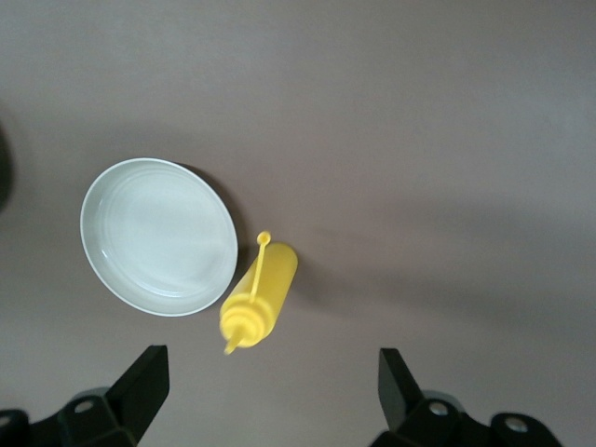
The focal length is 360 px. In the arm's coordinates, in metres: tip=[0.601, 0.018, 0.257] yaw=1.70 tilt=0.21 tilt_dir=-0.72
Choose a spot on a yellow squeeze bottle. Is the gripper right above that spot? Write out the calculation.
Yellow squeeze bottle: pixel (249, 312)
Going straight down, the gripper lands at: (323, 220)
Offset right in the picture ≈ -0.049 m
Offset up in the picture ≈ -0.044 m
Picture right, in the arm's axes = (cos(yaw), sin(yaw)) = (cos(1.70), sin(1.70)) = (-0.129, 0.992)
Picture up, in the arm's axes = (-sin(yaw), cos(yaw)) = (-0.992, -0.129)
Move = offset right * picture right + offset up * picture up = -0.049 * (-0.129, 0.992) + (-0.044) * (-0.992, -0.129) = (0.050, -0.043) m
Goal = tip + move = (0.601, 0.018) + (0.050, -0.043) = (0.651, -0.025) m
Distance to move = sqrt(0.050^2 + (-0.043)^2) = 0.066 m
Lined up (within 0.02 m)? 0.066 >= 0.02, so no
